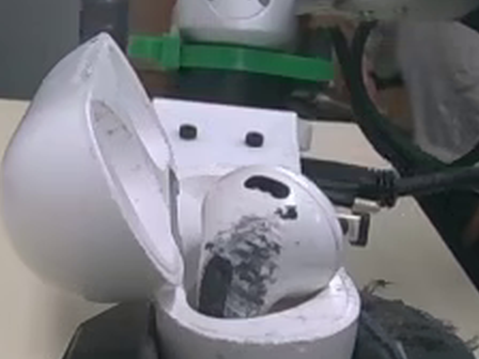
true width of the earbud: 1.3 centimeters
